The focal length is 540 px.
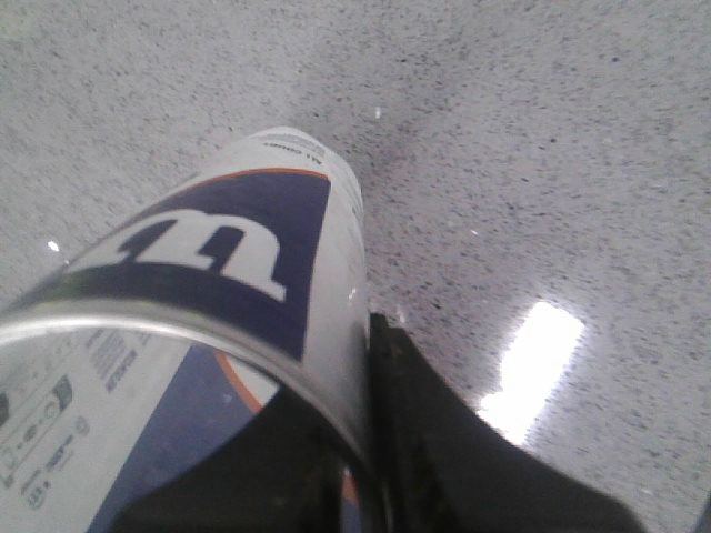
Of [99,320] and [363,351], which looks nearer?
[99,320]

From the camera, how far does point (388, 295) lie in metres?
0.300

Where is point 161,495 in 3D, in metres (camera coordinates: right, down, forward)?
(-0.021, 0.028, 0.061)

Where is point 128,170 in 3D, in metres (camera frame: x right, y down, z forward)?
(-0.141, -0.044, 0.337)

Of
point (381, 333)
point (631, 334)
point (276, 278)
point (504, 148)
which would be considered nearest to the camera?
point (276, 278)

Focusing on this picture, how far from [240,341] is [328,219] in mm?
73

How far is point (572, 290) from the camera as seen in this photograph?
28.6 cm

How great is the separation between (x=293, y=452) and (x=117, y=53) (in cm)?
34.8

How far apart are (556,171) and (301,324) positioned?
243 mm

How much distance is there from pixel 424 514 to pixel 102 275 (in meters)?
0.056

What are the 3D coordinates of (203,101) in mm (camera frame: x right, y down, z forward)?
(-94, -86, 337)

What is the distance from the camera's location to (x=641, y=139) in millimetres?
293

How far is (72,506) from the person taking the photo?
0.376 ft

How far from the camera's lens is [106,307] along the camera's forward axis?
0.234 ft

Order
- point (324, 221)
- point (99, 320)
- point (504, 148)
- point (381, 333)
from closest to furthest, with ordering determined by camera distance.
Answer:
point (99, 320)
point (381, 333)
point (324, 221)
point (504, 148)

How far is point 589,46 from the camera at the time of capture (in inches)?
12.03

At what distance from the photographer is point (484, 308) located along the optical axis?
0.955 ft

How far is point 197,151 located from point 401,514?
29.4cm

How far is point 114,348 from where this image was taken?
0.126 metres

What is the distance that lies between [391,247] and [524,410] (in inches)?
4.30

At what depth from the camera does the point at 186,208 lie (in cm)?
11.6

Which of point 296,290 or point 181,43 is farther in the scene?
point 181,43

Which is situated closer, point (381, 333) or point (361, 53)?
point (381, 333)
